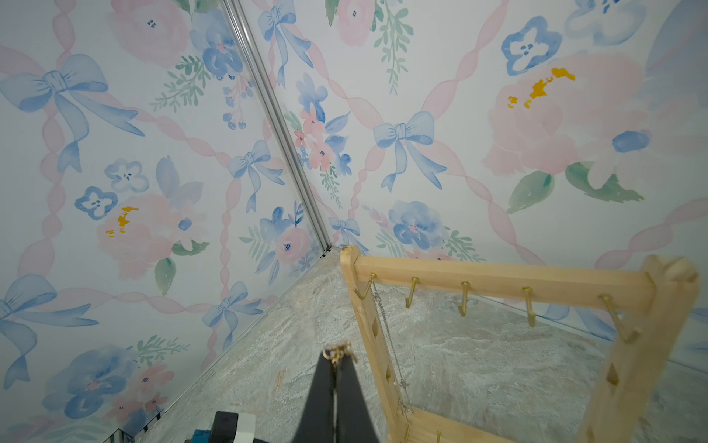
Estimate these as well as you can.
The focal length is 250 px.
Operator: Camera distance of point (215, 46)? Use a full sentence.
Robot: The distance between the camera and point (215, 46) comes out to 622 mm.
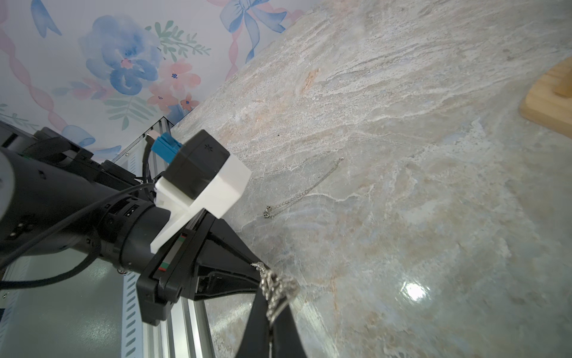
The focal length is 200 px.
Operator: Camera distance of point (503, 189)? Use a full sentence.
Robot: The distance between the camera and point (503, 189) comes out to 182 mm.
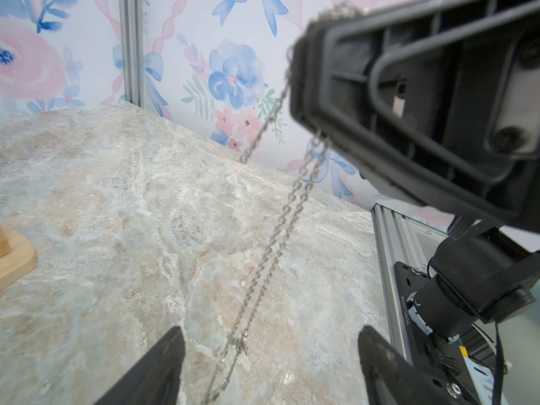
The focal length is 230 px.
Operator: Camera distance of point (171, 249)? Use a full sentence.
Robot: The distance between the camera and point (171, 249) comes out to 295 mm.
